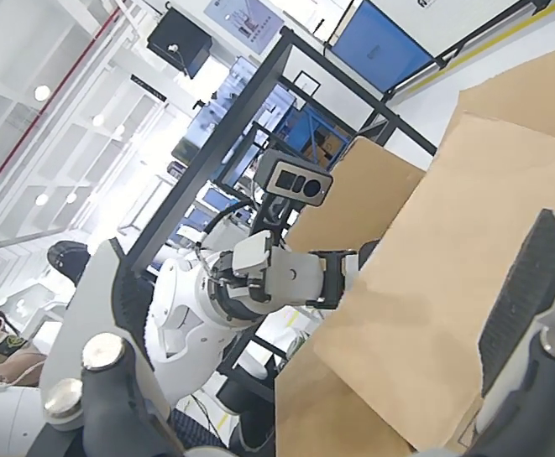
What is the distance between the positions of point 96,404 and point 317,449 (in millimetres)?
331

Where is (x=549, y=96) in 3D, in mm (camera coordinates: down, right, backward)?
(-115, 240, -316)

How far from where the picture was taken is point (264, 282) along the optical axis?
0.324m

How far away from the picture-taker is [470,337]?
10.56 inches

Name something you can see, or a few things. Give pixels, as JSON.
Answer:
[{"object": "box", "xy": [524, 222]}]

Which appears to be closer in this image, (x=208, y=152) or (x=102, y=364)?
(x=102, y=364)

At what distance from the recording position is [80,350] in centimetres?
9.2

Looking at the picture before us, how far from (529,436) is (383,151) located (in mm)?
523

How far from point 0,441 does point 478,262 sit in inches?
25.52

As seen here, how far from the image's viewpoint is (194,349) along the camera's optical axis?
0.455 m

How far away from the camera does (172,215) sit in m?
1.027

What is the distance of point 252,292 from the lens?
1.080ft

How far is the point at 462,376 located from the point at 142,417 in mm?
239

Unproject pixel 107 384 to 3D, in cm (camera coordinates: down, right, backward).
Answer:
(2.8, -3.0, -8.1)

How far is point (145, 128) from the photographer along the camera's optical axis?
5.644 m

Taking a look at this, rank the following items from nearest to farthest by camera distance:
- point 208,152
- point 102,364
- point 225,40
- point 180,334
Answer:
point 102,364 → point 180,334 → point 208,152 → point 225,40

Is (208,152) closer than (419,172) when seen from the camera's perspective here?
No

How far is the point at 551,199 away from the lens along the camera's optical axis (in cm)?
26.0
